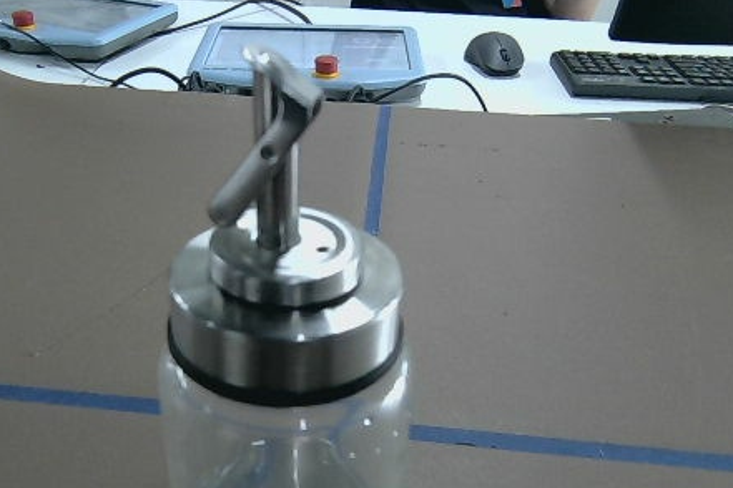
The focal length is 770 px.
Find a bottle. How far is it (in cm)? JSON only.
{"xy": [286, 362], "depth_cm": 15.0}
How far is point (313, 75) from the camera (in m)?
0.942
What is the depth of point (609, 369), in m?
0.399
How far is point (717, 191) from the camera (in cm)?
56.5
